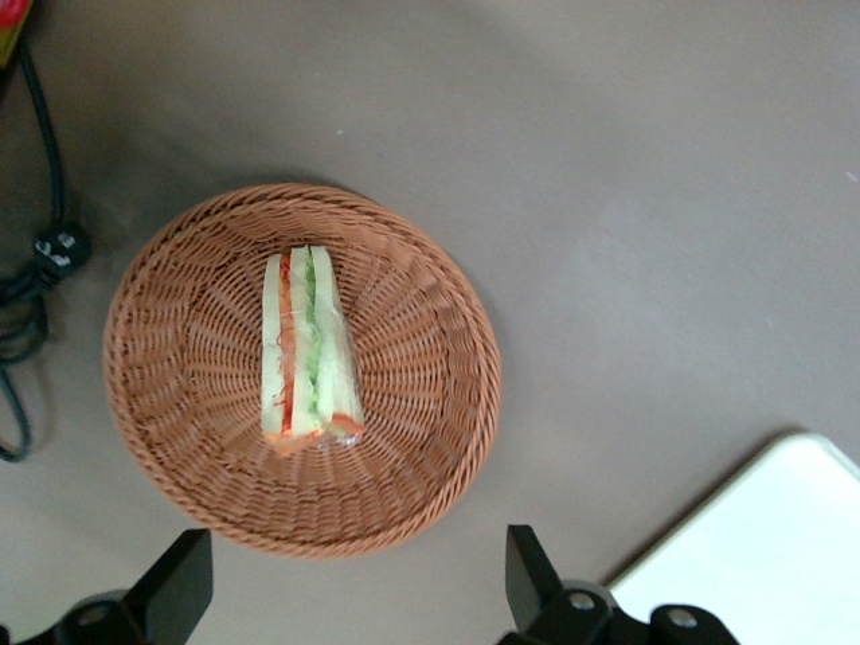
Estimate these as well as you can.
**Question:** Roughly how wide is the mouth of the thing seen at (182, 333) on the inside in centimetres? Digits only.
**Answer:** 27.1

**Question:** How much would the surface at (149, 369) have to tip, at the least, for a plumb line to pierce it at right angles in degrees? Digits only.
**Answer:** 60

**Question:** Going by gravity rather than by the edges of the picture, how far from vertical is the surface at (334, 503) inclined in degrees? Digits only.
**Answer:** 30

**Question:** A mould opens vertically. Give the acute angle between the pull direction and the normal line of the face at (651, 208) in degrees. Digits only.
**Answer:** 0

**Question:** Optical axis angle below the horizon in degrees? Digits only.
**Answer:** 75

